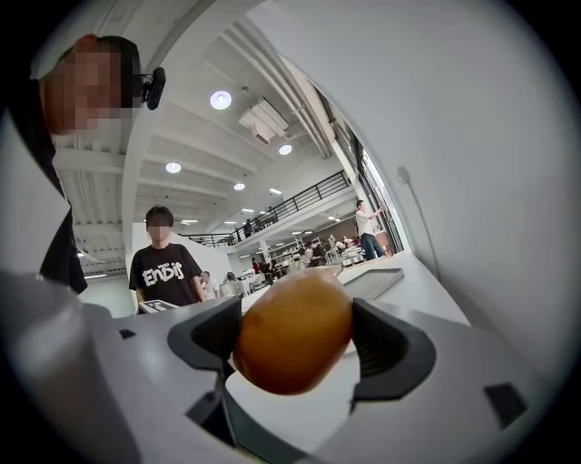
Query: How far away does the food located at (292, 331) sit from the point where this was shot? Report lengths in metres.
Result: It's 0.06 m away.
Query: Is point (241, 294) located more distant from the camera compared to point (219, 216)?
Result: no
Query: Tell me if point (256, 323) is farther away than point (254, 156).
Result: no
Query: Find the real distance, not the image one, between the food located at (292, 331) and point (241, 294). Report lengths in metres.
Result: Roughly 4.30 m in a straight line.
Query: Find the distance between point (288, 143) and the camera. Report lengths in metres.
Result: Close to 4.91 m.
